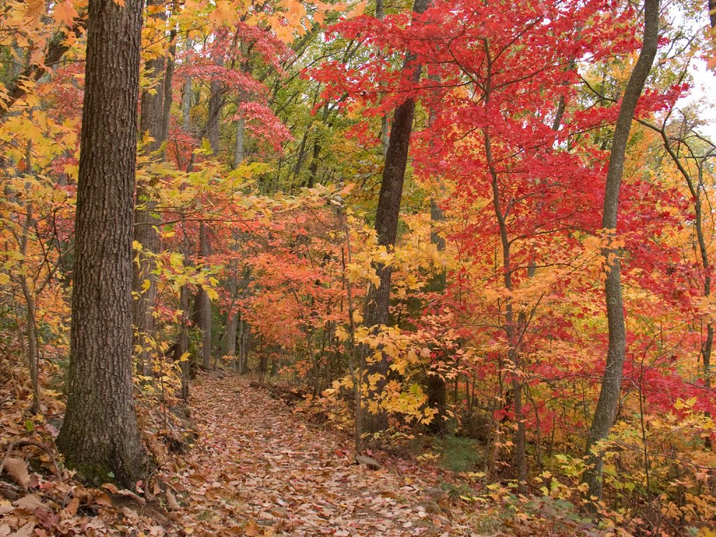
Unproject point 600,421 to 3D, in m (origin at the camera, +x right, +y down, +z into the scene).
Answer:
(3.09, 1.96, 6.05)

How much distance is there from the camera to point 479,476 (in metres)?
5.98

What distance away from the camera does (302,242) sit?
11.9m

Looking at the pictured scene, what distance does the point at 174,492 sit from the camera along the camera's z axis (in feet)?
13.2

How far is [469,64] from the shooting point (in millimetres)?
6758

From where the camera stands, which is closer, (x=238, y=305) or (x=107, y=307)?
(x=107, y=307)

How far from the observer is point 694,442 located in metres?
7.45

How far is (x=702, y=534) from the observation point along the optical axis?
12.6 ft

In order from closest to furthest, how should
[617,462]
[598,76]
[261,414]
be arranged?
[617,462] < [261,414] < [598,76]

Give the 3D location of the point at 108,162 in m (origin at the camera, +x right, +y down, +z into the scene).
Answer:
(-1.80, -0.76, 3.41)

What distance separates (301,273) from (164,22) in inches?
249

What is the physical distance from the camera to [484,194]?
7582mm

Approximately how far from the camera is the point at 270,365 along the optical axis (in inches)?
975

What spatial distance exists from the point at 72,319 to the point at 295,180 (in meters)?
17.8

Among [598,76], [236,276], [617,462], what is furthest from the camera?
[236,276]

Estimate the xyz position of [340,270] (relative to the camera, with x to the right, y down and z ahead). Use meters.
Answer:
(-0.32, 0.03, 8.78)

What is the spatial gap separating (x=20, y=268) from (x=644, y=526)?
786 centimetres

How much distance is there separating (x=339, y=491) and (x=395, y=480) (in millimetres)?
822

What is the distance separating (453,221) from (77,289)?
26.2 ft

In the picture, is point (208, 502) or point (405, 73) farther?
point (405, 73)

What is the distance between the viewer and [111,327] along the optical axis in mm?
3434

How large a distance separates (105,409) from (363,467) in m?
3.65

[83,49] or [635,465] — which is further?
[635,465]
